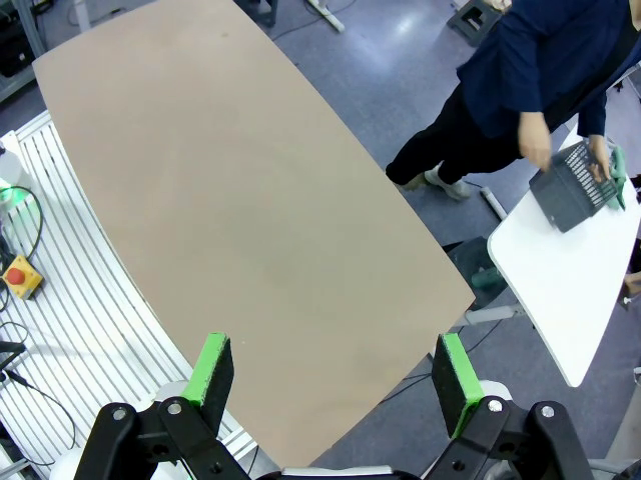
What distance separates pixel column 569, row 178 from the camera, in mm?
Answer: 906 millimetres
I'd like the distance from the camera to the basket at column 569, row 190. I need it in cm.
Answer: 91.0 centimetres
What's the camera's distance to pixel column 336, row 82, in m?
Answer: 2.026 metres
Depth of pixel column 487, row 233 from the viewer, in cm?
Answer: 205.9 centimetres
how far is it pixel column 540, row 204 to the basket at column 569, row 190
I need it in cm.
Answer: 12.2 centimetres
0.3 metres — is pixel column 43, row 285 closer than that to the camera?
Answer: no
